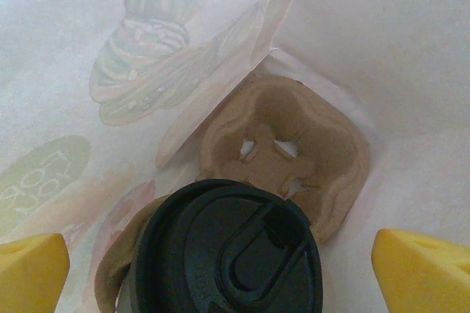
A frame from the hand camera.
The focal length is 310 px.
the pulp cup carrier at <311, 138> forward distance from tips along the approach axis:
16.4 cm
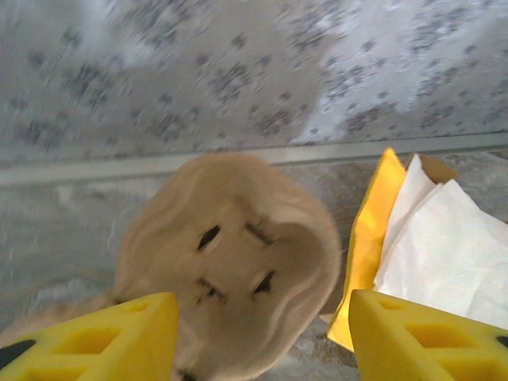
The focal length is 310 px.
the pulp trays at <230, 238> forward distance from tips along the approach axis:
9.0 cm
